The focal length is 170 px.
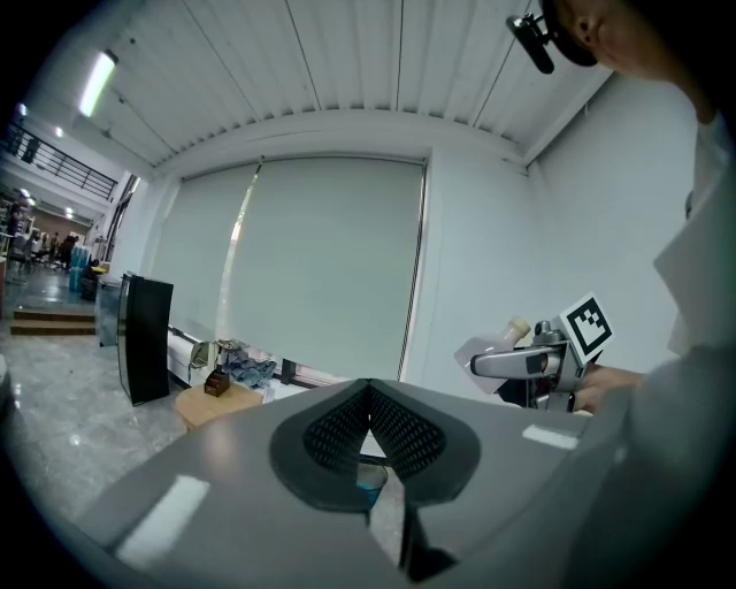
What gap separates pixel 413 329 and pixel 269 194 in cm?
182.8

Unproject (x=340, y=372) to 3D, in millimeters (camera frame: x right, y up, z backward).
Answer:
(-203, -603, -1235)

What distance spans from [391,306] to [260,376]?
1.21 metres

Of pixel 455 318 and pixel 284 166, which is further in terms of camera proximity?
pixel 284 166

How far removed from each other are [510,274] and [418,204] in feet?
2.98

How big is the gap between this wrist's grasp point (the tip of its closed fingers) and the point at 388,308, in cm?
115.9

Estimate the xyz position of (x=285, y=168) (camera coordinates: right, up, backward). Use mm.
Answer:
(-870, 1319, -1509)

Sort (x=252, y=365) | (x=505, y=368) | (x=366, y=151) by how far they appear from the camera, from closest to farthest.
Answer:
(x=505, y=368) < (x=252, y=365) < (x=366, y=151)

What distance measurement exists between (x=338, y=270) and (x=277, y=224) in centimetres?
76.0

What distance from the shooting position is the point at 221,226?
150.5 centimetres

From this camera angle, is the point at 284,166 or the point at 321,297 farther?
the point at 284,166

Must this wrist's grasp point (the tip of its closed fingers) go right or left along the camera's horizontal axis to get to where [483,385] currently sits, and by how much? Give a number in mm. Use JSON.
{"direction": "right", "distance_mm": 133}

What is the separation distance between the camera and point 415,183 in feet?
4.46

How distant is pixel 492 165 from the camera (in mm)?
1151

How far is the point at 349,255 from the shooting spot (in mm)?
1331

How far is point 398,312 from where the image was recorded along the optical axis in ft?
4.10

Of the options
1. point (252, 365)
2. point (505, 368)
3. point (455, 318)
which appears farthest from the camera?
point (252, 365)

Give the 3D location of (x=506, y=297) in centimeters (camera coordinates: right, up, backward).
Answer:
(97.8, -3.4, -103.4)

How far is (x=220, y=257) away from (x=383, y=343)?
1.81 metres

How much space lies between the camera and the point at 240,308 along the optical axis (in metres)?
1.38

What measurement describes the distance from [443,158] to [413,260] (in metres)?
0.94

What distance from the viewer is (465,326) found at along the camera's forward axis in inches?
40.78

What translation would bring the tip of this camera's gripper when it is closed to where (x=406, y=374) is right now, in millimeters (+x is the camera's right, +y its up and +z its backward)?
(245, -483, -947)

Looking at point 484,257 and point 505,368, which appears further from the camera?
point 484,257

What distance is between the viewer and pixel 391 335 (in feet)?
4.05

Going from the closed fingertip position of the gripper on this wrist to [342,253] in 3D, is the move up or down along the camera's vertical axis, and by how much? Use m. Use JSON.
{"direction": "up", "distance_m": 0.361}

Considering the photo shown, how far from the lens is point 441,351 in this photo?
103.1 cm
